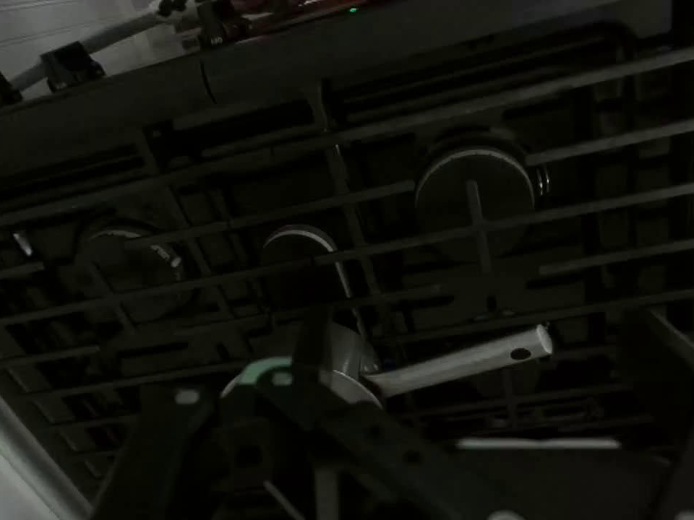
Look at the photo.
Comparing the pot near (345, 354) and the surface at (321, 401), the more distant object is the pot near (345, 354).
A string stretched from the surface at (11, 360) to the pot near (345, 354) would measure 15.2 in.
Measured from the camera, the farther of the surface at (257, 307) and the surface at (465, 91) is the surface at (257, 307).
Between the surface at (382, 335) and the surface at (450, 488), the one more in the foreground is the surface at (450, 488).
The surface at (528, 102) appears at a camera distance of 15.5 in.
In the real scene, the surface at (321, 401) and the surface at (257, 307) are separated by 16.6 in, point to point.
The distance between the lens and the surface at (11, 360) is 23.2 in.
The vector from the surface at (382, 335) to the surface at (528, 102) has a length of 9.7 in.
